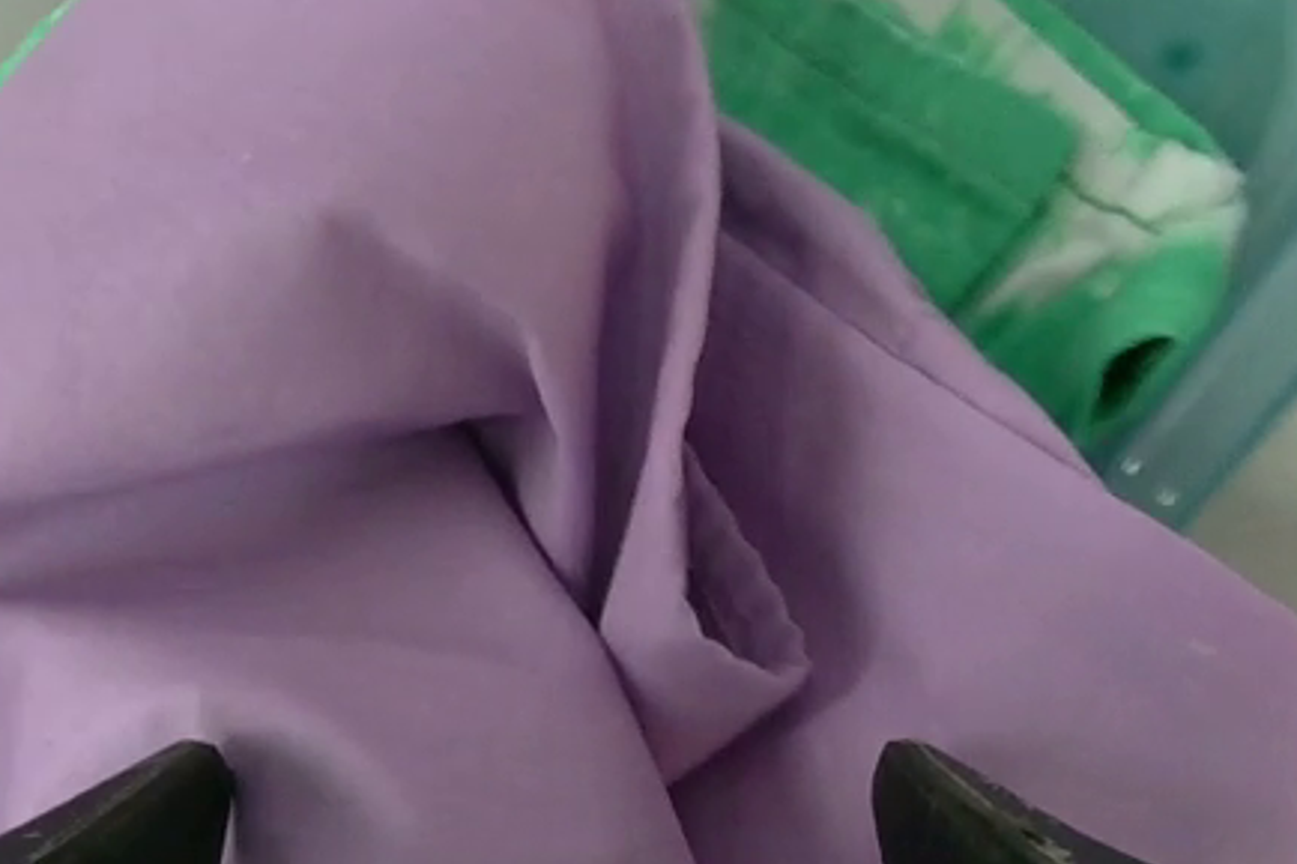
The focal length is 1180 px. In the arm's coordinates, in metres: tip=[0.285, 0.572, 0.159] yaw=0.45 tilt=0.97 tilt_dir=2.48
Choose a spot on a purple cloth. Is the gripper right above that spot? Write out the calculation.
Purple cloth: at (342, 393)
Going straight down, the gripper lands at: (547, 757)
Offset right in the picture ≈ -0.025 m
Offset up in the picture ≈ 0.047 m
Picture right, in the arm's axes = (cos(yaw), sin(yaw)) = (cos(0.45), sin(0.45)) = (0.900, 0.435)
Picture up, in the arm's axes = (-sin(yaw), cos(yaw)) = (-0.435, 0.900)
Move = offset right × picture right + offset up × picture up = -0.025 × (0.900, 0.435) + 0.047 × (-0.435, 0.900) = (-0.043, 0.031) m
Target = tip + move = (0.285, 0.572) + (-0.043, 0.031) = (0.242, 0.603) m
Length of the move = √((-0.043)² + 0.031²) = 0.053 m
Lined up (within 0.02 m)? 0.053 ≥ 0.02, so no
